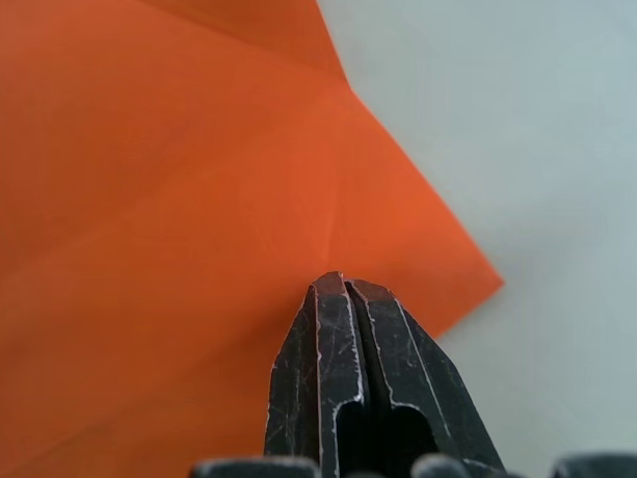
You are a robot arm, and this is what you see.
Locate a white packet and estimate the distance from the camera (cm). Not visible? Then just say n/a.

n/a

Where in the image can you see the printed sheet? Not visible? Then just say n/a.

n/a

Identify whichever of the surface at column 510, row 319 and the surface at column 332, row 53 lies farther from the camera.

I'd go with the surface at column 332, row 53.

camera to the surface at column 417, row 200 distance pls
Use cm. Roughly is fine.

It's 11 cm away.

Checking: how far is the surface at column 476, row 187 from the orange sheet at column 174, row 201, in cm? Roughly is fine. Not visible? Then just say n/a.

8 cm or so.

